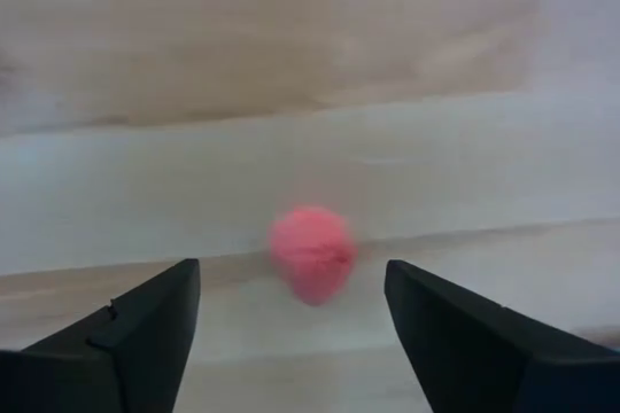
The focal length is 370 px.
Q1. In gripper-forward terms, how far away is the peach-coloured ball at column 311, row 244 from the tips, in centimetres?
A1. The remaining forward travel before the fingers are even with the peach-coloured ball at column 311, row 244 is 1.6cm.

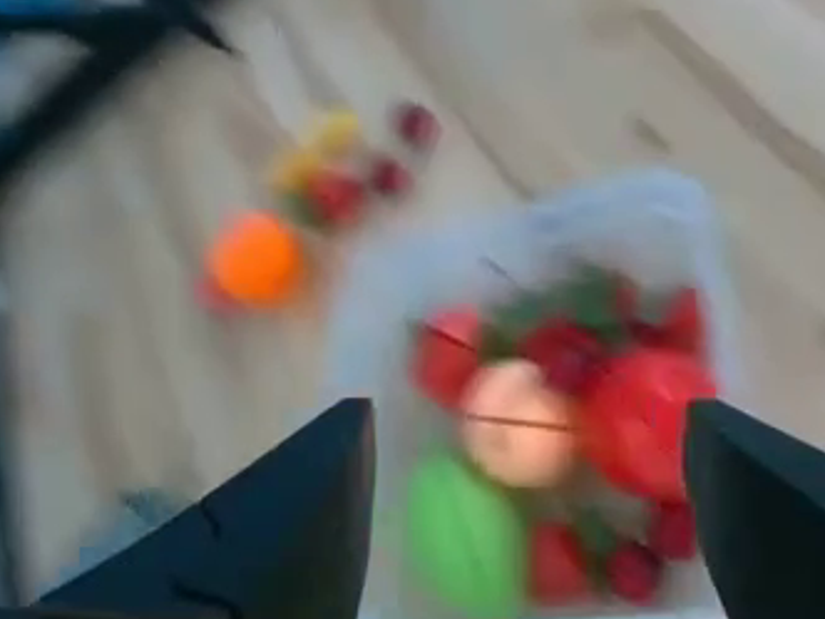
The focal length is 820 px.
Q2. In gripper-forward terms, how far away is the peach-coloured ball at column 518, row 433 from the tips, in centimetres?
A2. The remaining forward travel before the fingers are even with the peach-coloured ball at column 518, row 433 is 18.2cm.

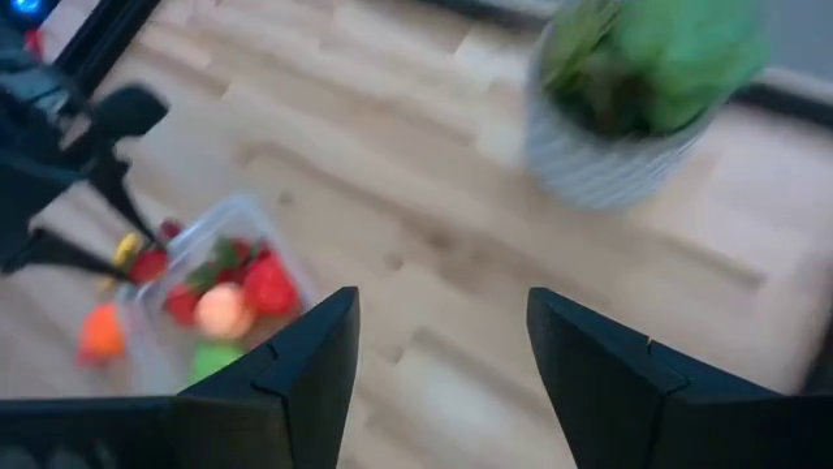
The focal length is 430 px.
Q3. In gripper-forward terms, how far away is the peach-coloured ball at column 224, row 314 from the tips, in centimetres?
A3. The remaining forward travel before the fingers are even with the peach-coloured ball at column 224, row 314 is 24.1cm.

